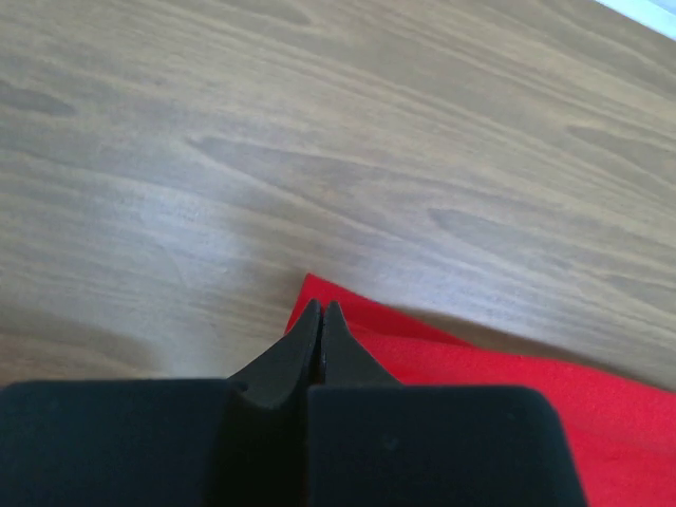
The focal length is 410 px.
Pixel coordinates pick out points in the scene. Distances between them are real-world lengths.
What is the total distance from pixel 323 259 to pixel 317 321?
0.086 m

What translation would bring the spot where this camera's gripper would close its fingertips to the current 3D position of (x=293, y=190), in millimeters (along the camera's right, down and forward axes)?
(-17, -52, 52)

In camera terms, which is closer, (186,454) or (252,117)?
(186,454)

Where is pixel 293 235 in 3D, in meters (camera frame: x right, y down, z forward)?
(-0.023, -0.012, 0.202)

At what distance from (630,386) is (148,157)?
0.287 metres

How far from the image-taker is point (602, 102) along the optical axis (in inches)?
8.94

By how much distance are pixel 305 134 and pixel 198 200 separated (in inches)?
2.36

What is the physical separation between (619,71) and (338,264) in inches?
7.50

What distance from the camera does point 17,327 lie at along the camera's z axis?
18.3 centimetres

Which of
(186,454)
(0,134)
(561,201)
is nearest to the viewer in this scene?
(186,454)

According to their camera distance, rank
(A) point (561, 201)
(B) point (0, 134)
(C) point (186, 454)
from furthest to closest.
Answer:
1. (A) point (561, 201)
2. (B) point (0, 134)
3. (C) point (186, 454)

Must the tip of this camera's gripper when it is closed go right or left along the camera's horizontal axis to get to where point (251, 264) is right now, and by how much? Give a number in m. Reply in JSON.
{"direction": "left", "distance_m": 0.036}

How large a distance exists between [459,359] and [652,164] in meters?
0.161

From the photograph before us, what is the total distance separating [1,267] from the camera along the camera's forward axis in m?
0.181

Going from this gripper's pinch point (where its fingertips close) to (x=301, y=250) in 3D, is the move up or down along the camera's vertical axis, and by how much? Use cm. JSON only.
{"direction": "up", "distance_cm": 2.3}

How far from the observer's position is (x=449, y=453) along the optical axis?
1.20 inches

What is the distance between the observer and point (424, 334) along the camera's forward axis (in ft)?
0.705

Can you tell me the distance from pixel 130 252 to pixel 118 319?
1.24 inches

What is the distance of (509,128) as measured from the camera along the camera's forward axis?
0.716 feet

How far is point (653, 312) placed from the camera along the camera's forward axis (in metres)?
0.242

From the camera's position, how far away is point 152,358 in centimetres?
19.4

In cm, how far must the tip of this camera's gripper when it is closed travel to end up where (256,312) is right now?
6.3

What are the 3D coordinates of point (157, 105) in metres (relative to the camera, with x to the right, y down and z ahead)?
(-0.084, -0.070, 0.188)

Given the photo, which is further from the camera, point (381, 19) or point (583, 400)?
point (583, 400)

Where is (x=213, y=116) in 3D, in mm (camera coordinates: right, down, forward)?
(-59, -66, 192)

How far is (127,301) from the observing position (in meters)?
0.191

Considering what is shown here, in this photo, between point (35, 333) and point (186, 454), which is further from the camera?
point (35, 333)
